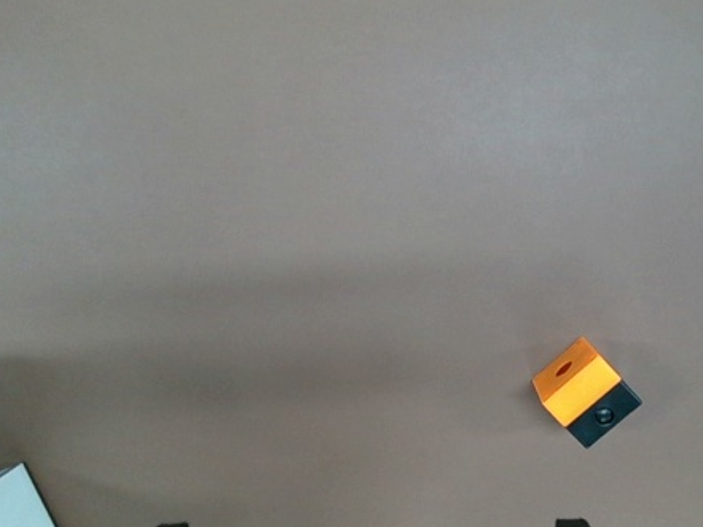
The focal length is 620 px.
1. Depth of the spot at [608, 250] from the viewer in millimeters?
approximately 610mm
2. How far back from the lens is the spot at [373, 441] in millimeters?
approximately 674mm
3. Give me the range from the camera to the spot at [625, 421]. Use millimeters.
approximately 629mm
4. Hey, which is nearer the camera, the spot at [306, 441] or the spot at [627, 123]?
the spot at [627, 123]
